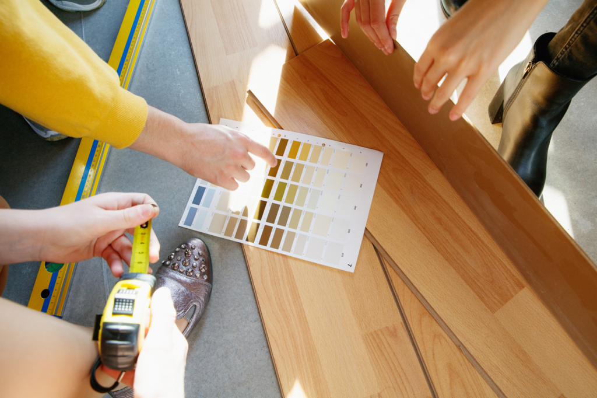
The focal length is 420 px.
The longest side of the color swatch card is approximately 315 mm.
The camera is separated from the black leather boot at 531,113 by 659 mm.
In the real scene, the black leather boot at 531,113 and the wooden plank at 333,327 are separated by 453 mm, point to point.
